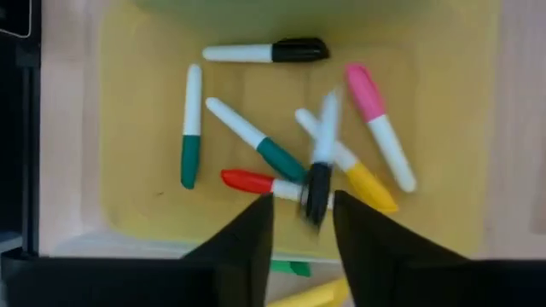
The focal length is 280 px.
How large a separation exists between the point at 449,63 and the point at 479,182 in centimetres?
7.6

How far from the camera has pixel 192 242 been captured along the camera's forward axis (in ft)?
0.683

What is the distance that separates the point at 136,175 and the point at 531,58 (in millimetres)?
276

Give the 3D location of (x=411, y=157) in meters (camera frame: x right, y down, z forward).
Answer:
(0.087, 0.002, 0.175)

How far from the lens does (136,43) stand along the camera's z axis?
0.209 metres

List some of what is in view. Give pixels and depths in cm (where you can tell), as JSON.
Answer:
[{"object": "black cap", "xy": [322, 166]}, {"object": "yellow tray", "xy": [128, 77], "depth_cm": 21.3}]

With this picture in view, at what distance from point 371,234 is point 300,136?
12.3 cm

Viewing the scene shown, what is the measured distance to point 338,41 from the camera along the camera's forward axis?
0.178m

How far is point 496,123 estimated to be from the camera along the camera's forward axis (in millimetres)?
165

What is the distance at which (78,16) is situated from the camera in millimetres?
223

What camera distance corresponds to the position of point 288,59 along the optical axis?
18.1cm

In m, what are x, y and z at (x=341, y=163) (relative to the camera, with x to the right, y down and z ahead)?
(0.043, 0.005, 0.175)

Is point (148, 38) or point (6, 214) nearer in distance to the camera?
point (148, 38)

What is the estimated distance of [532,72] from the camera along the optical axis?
16.0 cm

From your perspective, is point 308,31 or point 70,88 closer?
point 308,31

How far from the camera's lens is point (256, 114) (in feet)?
0.640

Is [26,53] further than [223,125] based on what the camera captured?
Yes

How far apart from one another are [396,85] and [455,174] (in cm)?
6.7
